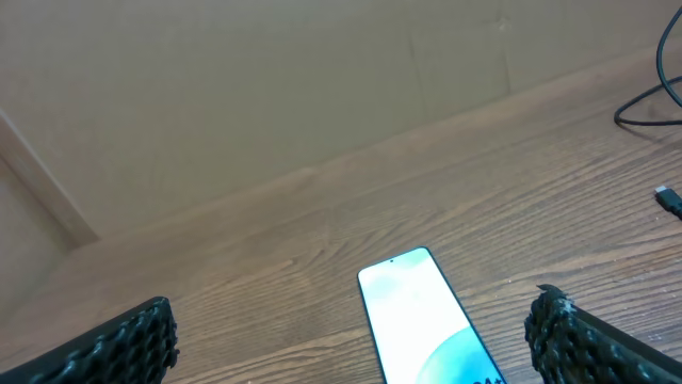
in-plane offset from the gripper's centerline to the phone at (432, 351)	right: 7 cm, then down: 14 cm
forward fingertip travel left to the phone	10 cm
